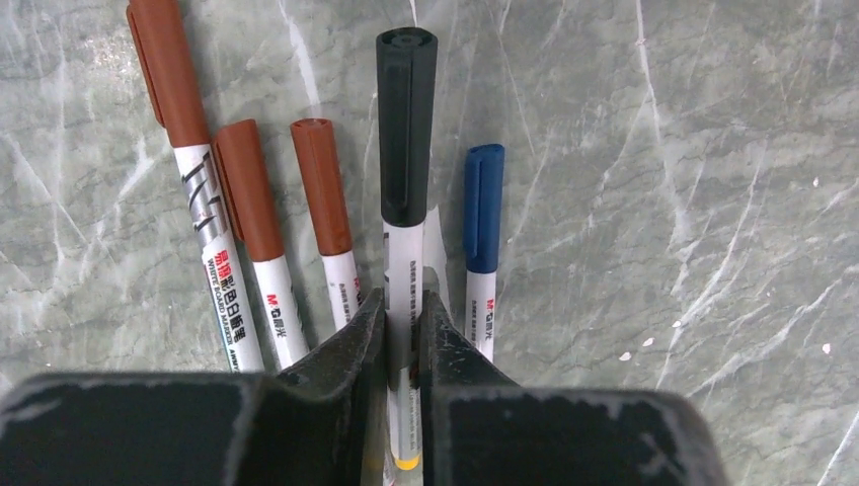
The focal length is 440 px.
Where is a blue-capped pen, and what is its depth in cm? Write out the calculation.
Location: (483, 203)
Opposite edges: (465, 252), (498, 253)
Apparent span = sqrt((498 - 465)^2 + (253 - 252)^2) = 33 px
Real span: about 1.1 cm
Depth = focal length * real span / apparent span = 440 * 1.1 / 33 = 14.7 cm
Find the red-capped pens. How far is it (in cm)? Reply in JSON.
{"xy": [249, 192], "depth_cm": 13.0}
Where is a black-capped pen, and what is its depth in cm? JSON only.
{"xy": [407, 120], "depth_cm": 9.2}
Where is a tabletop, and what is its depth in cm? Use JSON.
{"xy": [657, 203], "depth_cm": 15.8}
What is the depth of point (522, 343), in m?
0.166
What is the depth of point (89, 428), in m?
0.032
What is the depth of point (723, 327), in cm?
17.6
